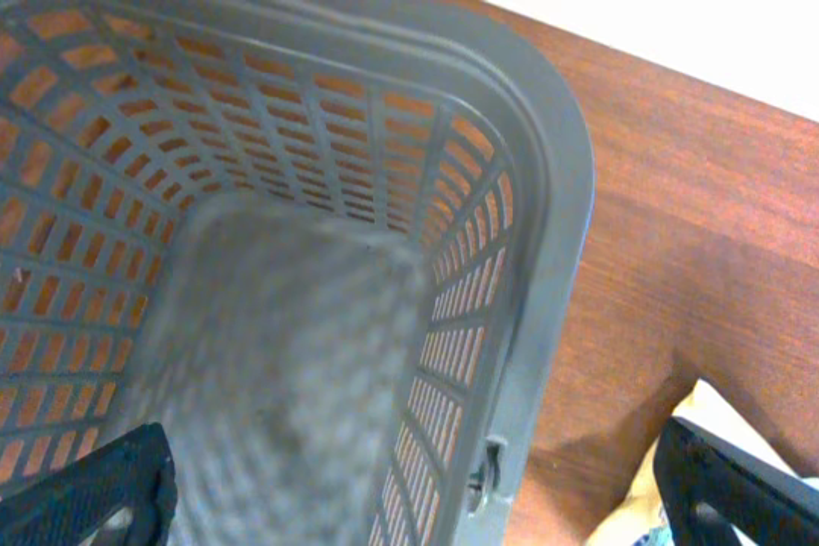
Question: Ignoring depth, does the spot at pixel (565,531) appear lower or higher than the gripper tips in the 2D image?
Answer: Lower.

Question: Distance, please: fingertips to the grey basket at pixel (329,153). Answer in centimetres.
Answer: 24.8cm.

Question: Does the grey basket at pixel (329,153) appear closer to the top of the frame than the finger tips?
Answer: Yes.

